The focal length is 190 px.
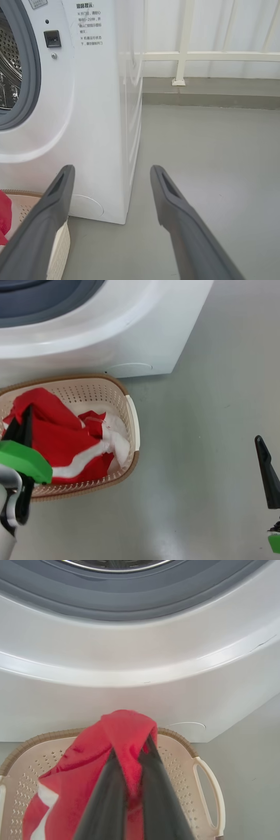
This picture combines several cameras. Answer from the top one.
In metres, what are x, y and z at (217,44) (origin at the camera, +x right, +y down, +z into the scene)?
(0.389, -0.489, 1.059)

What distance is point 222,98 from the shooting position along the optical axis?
1.052 meters

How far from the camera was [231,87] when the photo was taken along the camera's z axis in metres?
1.106

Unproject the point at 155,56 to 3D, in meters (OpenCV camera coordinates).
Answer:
(0.072, -0.420, 0.991)

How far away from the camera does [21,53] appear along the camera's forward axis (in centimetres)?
25.4

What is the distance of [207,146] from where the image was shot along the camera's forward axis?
801 millimetres

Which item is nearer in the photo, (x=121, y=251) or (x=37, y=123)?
(x=37, y=123)

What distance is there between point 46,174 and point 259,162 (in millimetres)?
688

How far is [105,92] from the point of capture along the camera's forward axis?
10.59 inches

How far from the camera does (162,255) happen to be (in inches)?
17.92

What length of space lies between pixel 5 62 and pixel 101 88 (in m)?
0.527

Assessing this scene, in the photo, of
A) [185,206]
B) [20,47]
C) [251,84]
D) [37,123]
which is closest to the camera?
[185,206]

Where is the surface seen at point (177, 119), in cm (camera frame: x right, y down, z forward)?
(17.1, -10.0, 96.0)

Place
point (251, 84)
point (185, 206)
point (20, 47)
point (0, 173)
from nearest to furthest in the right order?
point (185, 206), point (20, 47), point (0, 173), point (251, 84)

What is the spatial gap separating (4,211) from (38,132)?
0.152 meters

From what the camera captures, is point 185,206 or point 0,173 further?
point 0,173

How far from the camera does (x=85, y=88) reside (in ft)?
0.875

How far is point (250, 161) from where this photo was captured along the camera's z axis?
28.74 inches

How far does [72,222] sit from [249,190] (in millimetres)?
521

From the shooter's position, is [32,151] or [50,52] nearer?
[50,52]

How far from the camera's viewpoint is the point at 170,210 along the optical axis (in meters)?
0.084

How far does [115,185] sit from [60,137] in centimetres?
14.8

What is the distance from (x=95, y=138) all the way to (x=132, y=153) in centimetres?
21.9
